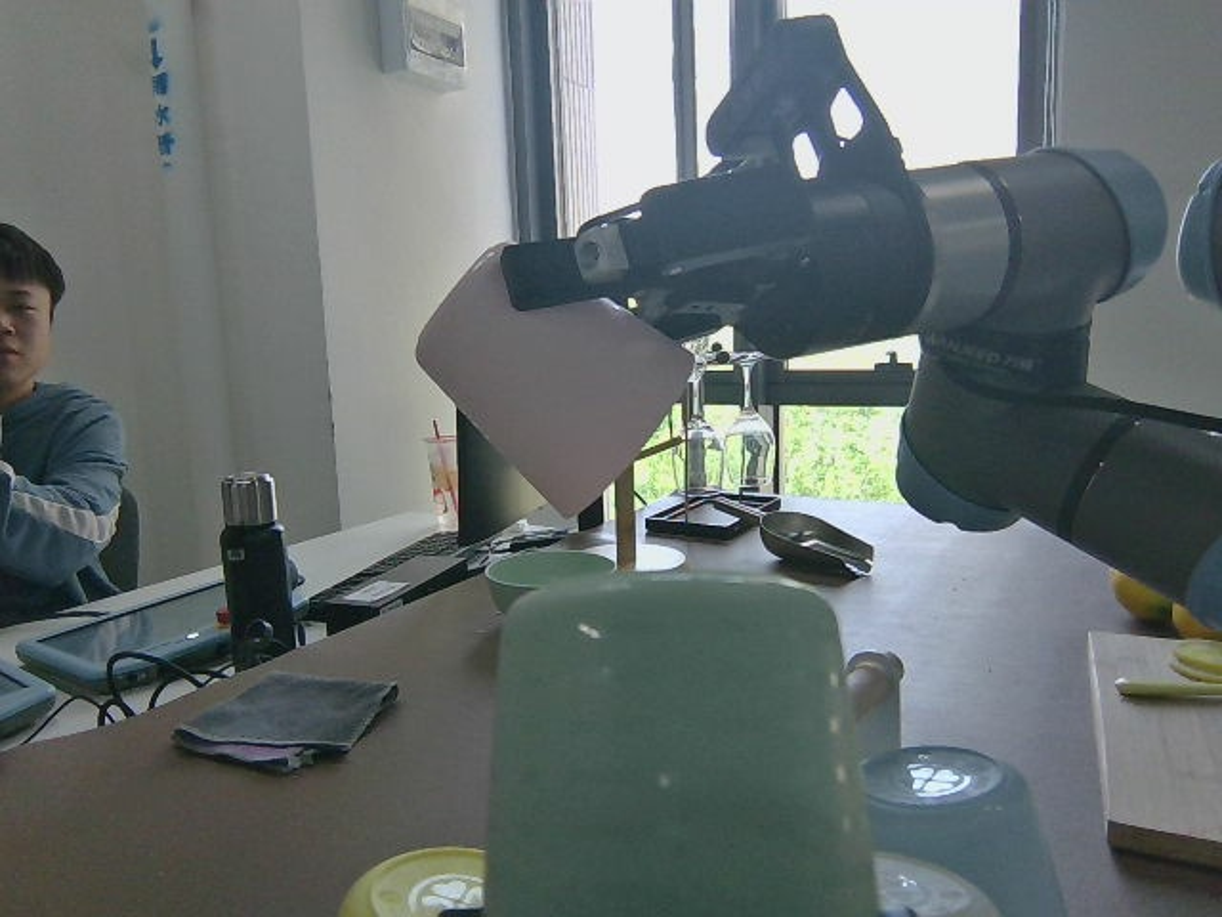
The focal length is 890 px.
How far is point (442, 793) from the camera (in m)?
0.584
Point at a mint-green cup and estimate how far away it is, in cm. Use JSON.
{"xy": [676, 774], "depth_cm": 11.6}
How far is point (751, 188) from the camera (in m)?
0.283
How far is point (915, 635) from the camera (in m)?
0.835
